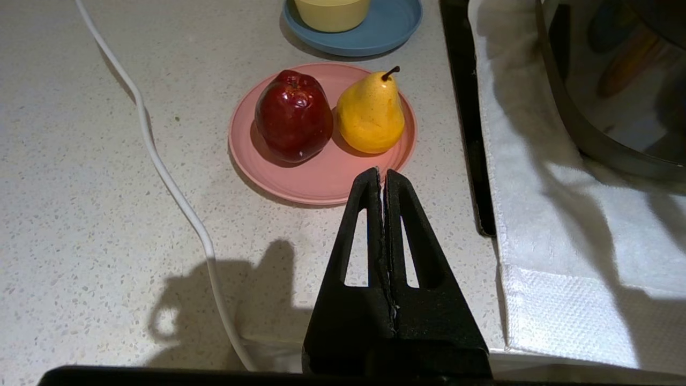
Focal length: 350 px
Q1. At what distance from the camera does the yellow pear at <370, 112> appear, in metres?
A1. Around 0.331 m.

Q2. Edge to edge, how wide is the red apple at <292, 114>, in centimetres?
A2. Around 7.7 cm.

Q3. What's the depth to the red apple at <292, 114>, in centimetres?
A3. Around 31.4 cm.

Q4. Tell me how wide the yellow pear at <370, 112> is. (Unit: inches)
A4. Around 2.5 in.

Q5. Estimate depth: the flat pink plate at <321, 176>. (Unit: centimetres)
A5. Around 36.2 cm.

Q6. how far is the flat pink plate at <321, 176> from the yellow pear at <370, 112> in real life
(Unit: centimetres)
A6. Around 8.2 cm.

